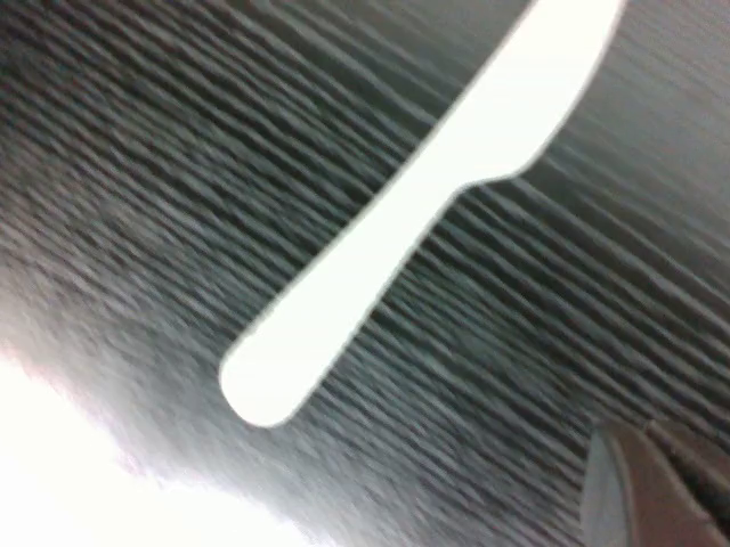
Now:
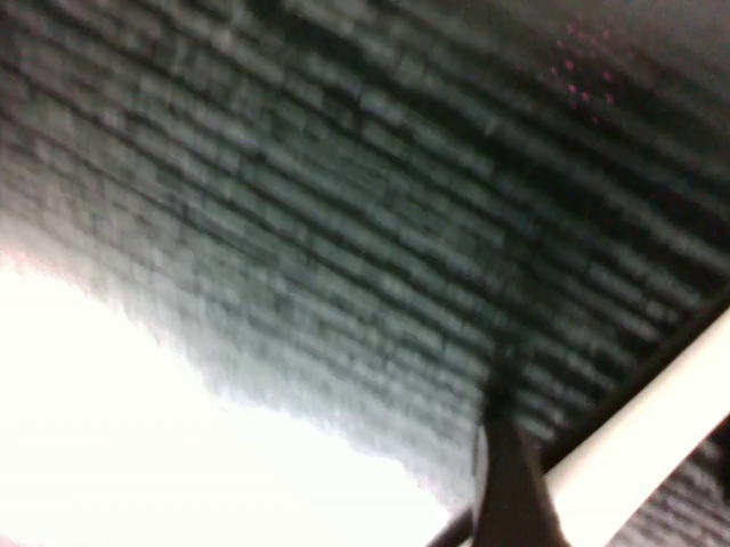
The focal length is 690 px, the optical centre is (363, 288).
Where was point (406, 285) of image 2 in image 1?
[254, 146]
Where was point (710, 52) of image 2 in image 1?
[405, 20]
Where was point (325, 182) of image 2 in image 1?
[208, 85]
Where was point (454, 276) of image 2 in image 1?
[281, 141]
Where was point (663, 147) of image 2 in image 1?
[386, 69]
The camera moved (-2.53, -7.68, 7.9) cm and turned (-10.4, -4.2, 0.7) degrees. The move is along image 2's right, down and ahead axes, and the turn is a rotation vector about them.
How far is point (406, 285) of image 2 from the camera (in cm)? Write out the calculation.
Match in image 1: (254, 146)
Lens distortion: small
Without the rotation = (254, 146) rotated by (10.4, 4.2, -0.7) degrees = (298, 12)
Parallax in y = 12 - 285 = -273 px
Pixels from centre = 12 - 288 = -276 px
Depth = (focal length * move down - pixels from centre * move ahead) / parallax = (690 * (-7.68) - (-276) * 7.9) / (-273) = (-5299.2 - (-2180.4)) / (-273) = -3118.8 / (-273) = 11.4 cm
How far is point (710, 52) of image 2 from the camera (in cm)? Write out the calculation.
Match in image 1: (405, 20)
Lens distortion: small
Without the rotation = (405, 20) rotated by (10.4, 4.2, -0.7) degrees = (458, -141)
Parallax in x = 458 - 710 = -252 px
Pixels from centre = 458 - 363 = 95 px
Depth = (focal length * move right - pixels from centre * move ahead) / parallax = (690 * (-2.53) - 95 * 7.9) / (-252) = (-1745.7 - 750.5) / (-252) = -2496.2 / (-252) = 9.9 cm
